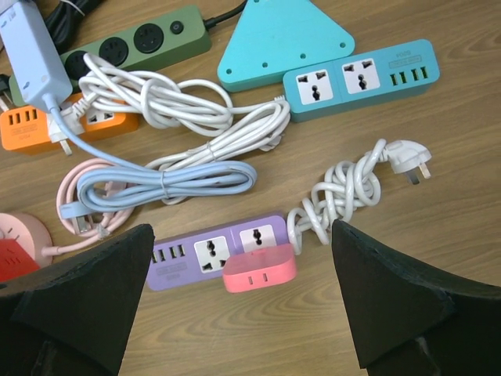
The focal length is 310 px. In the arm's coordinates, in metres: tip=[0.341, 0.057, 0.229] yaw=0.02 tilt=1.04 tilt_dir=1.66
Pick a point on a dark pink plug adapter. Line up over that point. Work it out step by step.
Dark pink plug adapter: at (267, 266)
Spot straight below the gripper: (267, 234)
Error right in the picture ≈ 0.003 m
Error up in the picture ≈ -0.027 m
Picture right, in the arm's axes = (cos(yaw), sin(yaw)) = (cos(0.02), sin(0.02)) = (1.000, 0.020)
Picture up, in the arm's axes = (-sin(yaw), cos(yaw)) = (-0.020, 1.000)
Move = error right * picture right + error up * picture up = 0.003 * (1.000, 0.020) + (-0.027) * (-0.020, 1.000) = (0.004, -0.027) m
New position = tip + move = (0.341, 0.057) + (0.004, -0.027) = (0.345, 0.030) m
Distance to move = sqrt(0.004^2 + (-0.027)^2) = 0.027 m
Lined up to begin with (within 0.02 m)? 0.027 >= 0.02, so no
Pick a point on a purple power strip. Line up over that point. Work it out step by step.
Purple power strip: at (186, 258)
Spot straight below the gripper: (267, 234)
Error right in the picture ≈ -0.086 m
Error up in the picture ≈ -0.024 m
Picture right, in the arm's axes = (cos(yaw), sin(yaw)) = (cos(0.02), sin(0.02)) = (1.000, 0.020)
Picture up, in the arm's axes = (-sin(yaw), cos(yaw)) = (-0.020, 1.000)
Move = error right * picture right + error up * picture up = -0.086 * (1.000, 0.020) + (-0.024) * (-0.020, 1.000) = (-0.086, -0.026) m
New position = tip + move = (0.341, 0.057) + (-0.086, -0.026) = (0.255, 0.031) m
Distance to move = sqrt((-0.086)^2 + (-0.026)^2) = 0.090 m
Lined up to begin with (within 0.02 m)? 0.090 >= 0.02, so no
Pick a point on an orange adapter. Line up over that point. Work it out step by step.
Orange adapter: at (23, 124)
Spot straight below the gripper: (267, 234)
Error right in the picture ≈ -0.285 m
Error up in the picture ≈ 0.132 m
Picture right, in the arm's axes = (cos(yaw), sin(yaw)) = (cos(0.02), sin(0.02)) = (1.000, 0.020)
Picture up, in the arm's axes = (-sin(yaw), cos(yaw)) = (-0.020, 1.000)
Move = error right * picture right + error up * picture up = -0.285 * (1.000, 0.020) + 0.132 * (-0.020, 1.000) = (-0.288, 0.126) m
New position = tip + move = (0.341, 0.057) + (-0.288, 0.126) = (0.053, 0.183) m
Distance to move = sqrt((-0.288)^2 + 0.126^2) = 0.314 m
Lined up to begin with (within 0.02 m)? 0.314 >= 0.02, so no
